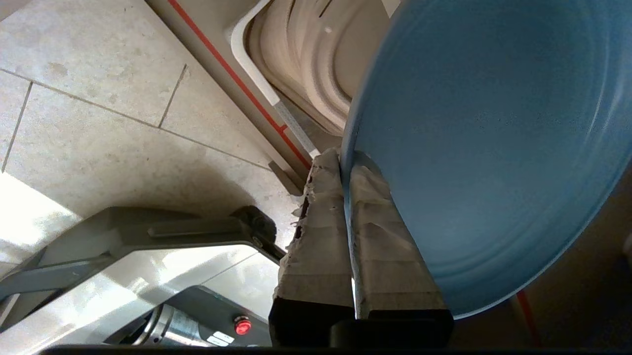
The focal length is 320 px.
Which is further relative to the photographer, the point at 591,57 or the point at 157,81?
the point at 157,81

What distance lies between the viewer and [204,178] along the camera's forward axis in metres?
0.65

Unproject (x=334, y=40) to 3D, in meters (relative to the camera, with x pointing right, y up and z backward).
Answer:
(0.013, 0.109, -0.239)

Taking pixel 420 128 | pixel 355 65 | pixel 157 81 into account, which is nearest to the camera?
pixel 420 128

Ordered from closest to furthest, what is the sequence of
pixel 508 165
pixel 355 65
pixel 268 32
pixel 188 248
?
pixel 508 165
pixel 355 65
pixel 268 32
pixel 188 248

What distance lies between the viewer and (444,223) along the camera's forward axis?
0.20 m

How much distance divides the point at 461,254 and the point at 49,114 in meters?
0.61

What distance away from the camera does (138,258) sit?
417 mm

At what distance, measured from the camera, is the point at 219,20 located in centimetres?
48.5

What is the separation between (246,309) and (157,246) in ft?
0.59

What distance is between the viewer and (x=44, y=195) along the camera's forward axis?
21.26 inches

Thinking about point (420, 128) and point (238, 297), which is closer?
point (420, 128)

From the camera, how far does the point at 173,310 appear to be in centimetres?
54.8

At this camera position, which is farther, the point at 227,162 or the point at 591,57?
the point at 227,162

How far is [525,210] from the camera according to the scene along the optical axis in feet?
0.69

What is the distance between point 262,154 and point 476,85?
0.55 m

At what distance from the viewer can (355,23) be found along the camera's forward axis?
238 millimetres

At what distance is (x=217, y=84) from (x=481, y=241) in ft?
1.37

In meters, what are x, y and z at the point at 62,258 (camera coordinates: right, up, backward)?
(-0.362, -0.106, -0.451)

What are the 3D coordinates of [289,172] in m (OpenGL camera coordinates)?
(-0.051, 0.021, -0.590)

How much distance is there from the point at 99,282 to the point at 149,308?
0.235ft

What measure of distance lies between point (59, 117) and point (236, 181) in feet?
1.04

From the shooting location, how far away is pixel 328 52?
0.794ft
